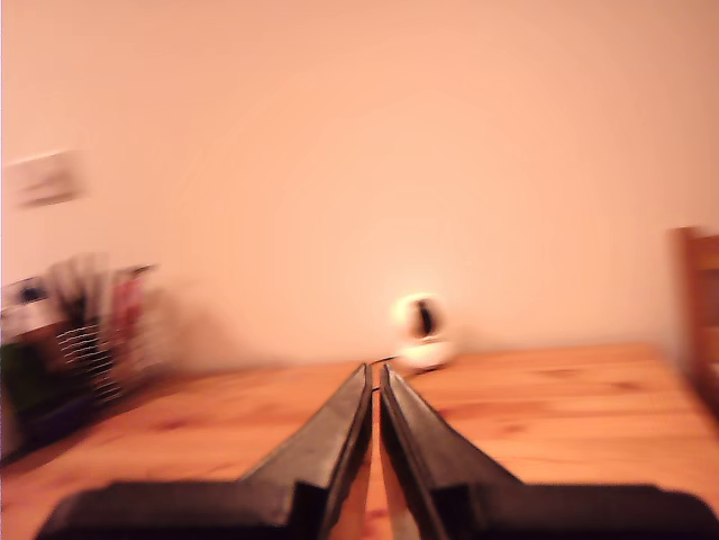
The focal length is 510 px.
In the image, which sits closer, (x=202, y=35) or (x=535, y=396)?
(x=535, y=396)

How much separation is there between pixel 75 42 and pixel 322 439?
110.6 cm

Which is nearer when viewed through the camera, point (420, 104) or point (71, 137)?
point (420, 104)

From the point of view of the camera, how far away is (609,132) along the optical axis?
767 mm

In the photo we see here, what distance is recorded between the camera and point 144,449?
748 millimetres

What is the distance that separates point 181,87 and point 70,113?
246 mm

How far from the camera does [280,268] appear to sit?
38.02 inches

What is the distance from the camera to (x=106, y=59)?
94.3cm

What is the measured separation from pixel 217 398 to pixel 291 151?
45.5 cm

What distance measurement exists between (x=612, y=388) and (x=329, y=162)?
55.8 centimetres

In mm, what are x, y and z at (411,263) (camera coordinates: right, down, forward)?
(80, -11, 897)

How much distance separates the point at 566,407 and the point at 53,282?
91.3cm

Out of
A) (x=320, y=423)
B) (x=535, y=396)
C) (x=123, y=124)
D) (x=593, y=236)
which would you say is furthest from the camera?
(x=123, y=124)

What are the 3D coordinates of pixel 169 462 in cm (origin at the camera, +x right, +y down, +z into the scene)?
(-26.5, 26.0, 69.2)

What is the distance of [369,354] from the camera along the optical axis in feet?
3.149

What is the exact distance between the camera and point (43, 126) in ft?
3.297

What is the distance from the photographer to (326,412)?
0.103 metres

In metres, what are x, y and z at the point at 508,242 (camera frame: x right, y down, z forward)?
(0.235, -0.046, 0.845)

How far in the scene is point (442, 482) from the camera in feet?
0.255

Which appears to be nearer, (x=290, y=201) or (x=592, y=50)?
(x=592, y=50)

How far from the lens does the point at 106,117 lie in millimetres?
970

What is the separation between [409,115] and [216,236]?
0.431 metres

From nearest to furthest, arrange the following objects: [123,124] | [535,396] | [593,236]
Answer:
[535,396] < [593,236] < [123,124]
